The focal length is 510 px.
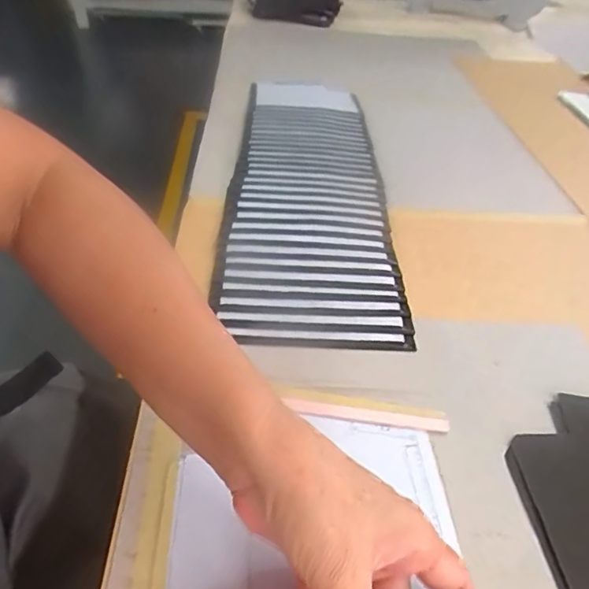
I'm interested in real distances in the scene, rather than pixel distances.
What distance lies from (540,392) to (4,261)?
573 millimetres

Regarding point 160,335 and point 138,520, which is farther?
point 138,520

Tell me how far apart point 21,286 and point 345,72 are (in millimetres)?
890

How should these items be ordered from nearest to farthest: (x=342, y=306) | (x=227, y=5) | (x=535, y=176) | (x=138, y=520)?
1. (x=138, y=520)
2. (x=342, y=306)
3. (x=535, y=176)
4. (x=227, y=5)

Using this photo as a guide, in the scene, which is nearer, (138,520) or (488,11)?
(138,520)

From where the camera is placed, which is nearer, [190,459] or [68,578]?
[190,459]

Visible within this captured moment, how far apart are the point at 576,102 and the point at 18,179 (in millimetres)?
865

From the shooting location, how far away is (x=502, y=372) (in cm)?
39.9

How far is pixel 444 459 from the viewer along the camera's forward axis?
0.340 metres

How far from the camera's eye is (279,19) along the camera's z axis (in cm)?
118.0

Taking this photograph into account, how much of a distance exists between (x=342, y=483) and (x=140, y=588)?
0.133 metres

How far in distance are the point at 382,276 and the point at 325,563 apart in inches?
11.79

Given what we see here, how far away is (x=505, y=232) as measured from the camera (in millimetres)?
557

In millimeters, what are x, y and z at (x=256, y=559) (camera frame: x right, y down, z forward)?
(-21, 147, 281)

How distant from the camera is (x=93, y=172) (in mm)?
312

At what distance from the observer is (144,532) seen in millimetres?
291

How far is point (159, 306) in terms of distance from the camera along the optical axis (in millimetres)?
266

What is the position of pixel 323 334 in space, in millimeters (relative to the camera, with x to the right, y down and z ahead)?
(24, 33, 420)

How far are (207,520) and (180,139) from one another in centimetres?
204.4

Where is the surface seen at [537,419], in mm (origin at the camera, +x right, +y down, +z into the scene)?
(175, 90, 366)

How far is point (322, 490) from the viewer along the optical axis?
0.721ft

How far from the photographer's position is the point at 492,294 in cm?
58.1

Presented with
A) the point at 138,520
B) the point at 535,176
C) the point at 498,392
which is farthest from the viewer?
the point at 535,176
